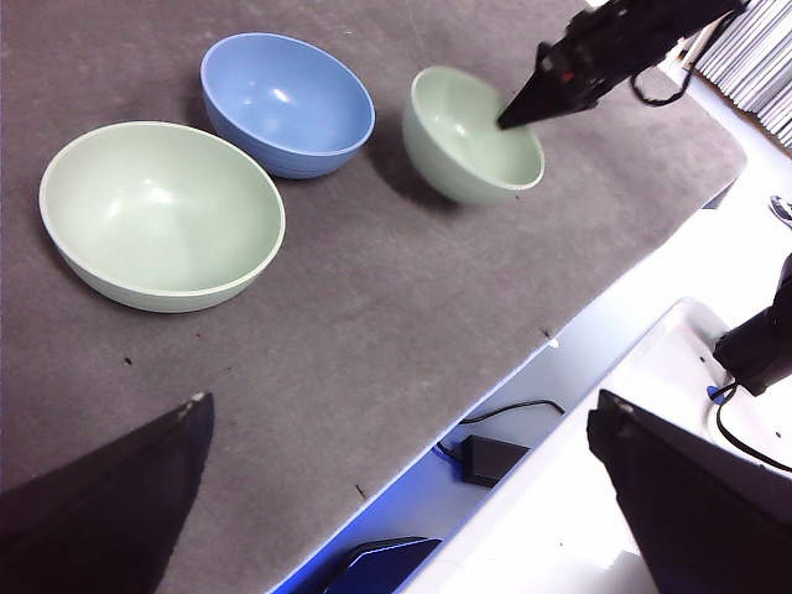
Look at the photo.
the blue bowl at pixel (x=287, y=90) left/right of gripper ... left
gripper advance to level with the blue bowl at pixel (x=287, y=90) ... 42.0cm
